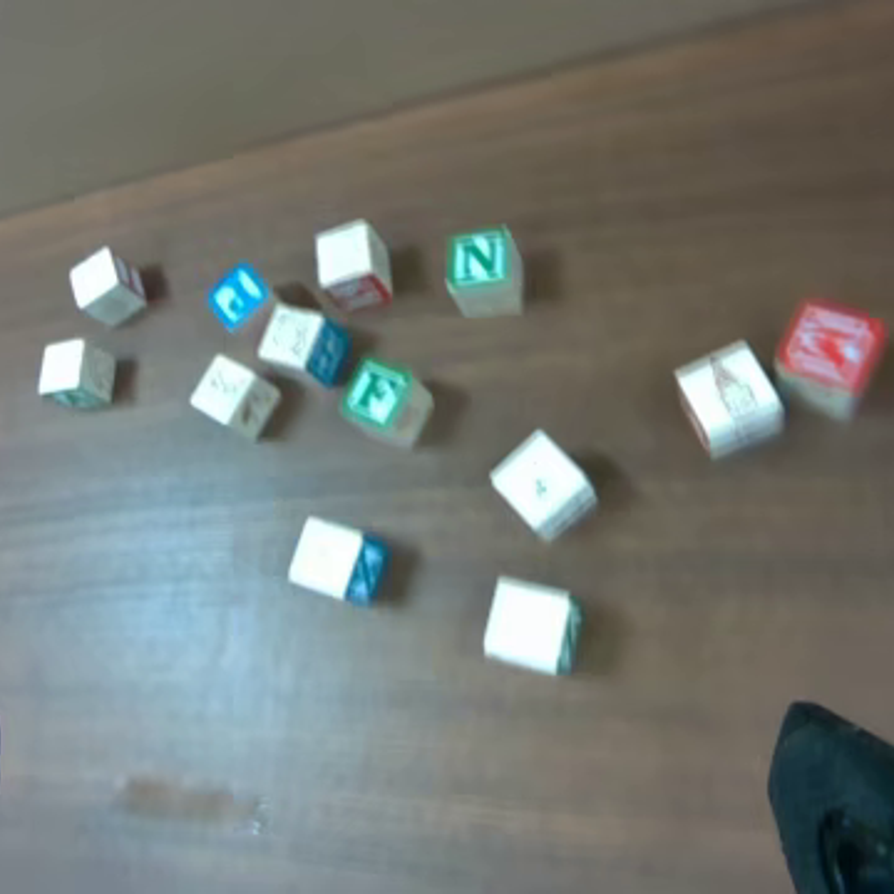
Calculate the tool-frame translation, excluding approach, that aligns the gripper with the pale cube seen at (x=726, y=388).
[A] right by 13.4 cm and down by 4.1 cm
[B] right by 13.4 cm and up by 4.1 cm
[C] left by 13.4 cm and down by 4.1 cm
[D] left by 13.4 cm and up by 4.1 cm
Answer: [A]
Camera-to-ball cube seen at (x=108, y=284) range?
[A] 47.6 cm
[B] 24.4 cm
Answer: [A]
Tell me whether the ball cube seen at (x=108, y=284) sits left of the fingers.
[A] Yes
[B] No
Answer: [A]
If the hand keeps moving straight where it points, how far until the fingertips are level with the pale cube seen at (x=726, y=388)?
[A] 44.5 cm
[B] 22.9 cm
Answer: [B]
